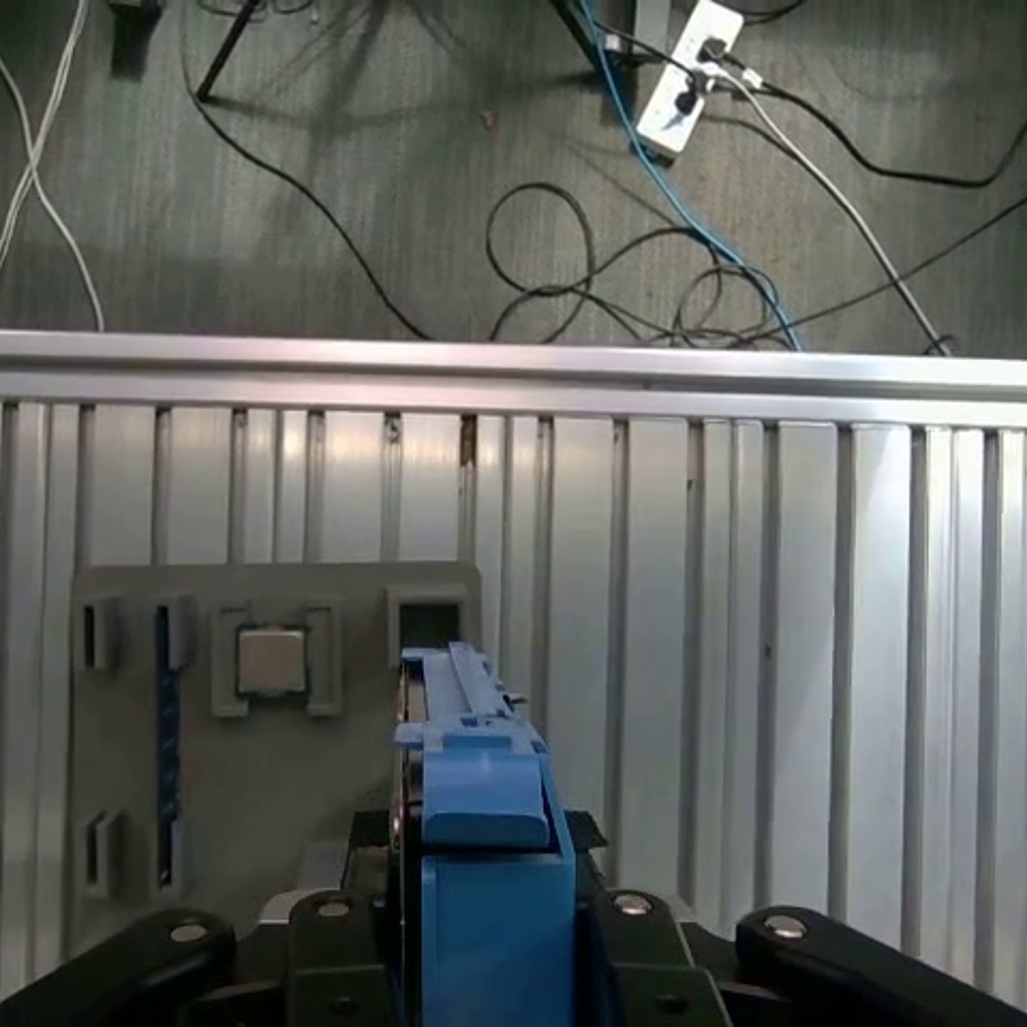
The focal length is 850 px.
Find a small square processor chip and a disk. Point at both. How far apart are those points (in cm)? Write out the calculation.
Small square processor chip: at (270, 662), depth ≈ 42.0 cm
Disk: at (471, 822), depth ≈ 12.1 cm
Gap across the image ≈ 8.3 cm
Depth gap = 42.0 − 12.1 = 29.9 cm
Straight-line distance = √(gap across the image² + depth gap²) = √(8.3² + 29.9²) = 31.0 cm
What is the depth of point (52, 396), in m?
0.443
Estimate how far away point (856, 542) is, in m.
0.448
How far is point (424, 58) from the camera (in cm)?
130.1
